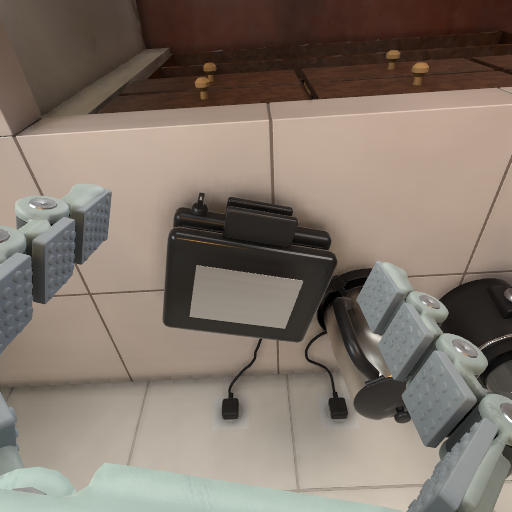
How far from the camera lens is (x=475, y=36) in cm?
114.9

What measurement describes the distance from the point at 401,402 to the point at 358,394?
0.214ft

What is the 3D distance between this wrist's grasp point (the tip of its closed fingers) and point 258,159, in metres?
0.38

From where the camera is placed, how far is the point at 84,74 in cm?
74.7

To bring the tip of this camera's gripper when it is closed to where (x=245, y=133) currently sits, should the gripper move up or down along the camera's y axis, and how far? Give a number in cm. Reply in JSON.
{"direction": "up", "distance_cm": 16.6}

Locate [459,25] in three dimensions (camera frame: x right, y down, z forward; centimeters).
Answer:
(68.1, -77.2, 117.0)

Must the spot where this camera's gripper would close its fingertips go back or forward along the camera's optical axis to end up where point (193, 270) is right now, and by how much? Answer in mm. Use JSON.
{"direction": "forward", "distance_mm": 357}

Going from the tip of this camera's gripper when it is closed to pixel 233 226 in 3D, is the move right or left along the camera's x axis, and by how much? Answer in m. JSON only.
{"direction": "left", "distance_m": 0.026}

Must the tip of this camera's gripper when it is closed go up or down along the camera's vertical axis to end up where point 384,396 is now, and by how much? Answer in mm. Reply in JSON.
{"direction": "down", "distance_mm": 206}

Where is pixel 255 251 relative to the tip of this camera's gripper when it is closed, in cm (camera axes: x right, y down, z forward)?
(0.4, -0.4, 34.1)

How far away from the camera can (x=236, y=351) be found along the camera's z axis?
2.547ft

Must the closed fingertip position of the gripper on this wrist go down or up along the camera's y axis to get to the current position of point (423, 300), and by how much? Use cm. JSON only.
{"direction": "down", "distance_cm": 1.9}

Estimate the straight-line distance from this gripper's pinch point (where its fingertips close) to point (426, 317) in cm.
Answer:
7.4

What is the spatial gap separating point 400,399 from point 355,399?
0.209ft

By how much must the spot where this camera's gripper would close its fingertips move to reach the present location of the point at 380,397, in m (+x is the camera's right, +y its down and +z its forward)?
(0.186, 0.208, 0.359)

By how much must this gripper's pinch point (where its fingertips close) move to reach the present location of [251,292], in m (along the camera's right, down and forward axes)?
(-0.002, 0.058, 0.385)

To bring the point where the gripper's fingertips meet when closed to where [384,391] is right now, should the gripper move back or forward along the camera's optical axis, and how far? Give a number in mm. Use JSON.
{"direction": "forward", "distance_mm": 351}

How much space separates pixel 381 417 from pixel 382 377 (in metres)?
0.10

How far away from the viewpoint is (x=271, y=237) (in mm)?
492

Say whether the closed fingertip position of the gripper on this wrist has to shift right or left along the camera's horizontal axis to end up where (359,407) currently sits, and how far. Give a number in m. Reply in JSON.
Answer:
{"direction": "right", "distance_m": 0.162}
